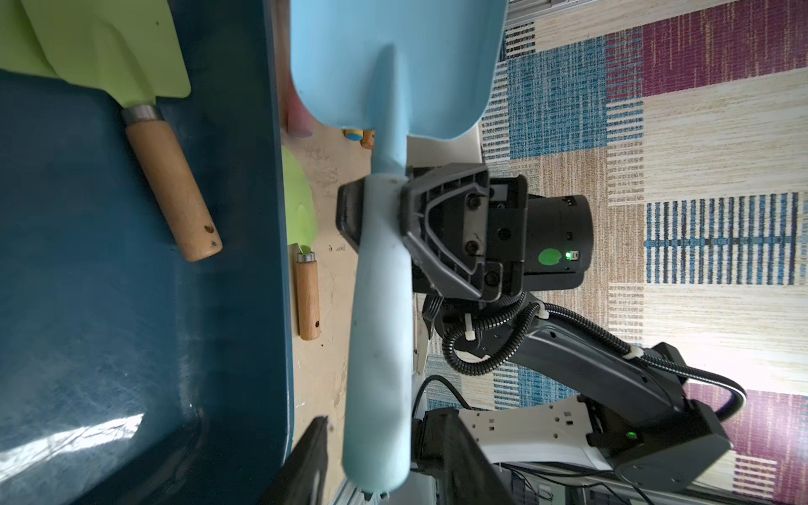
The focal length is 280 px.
nearest to tool tip (the pale green blade at (110, 46) vs the shovel at (410, 81)): The shovel
left-right and up-down from the gripper's centerline to the wooden handle at (158, 151): 5.3 inches left, then 2.3 inches up
the wooden handle at (158, 151) forward separation from the jaw tips along the approach axis: 4.2 inches
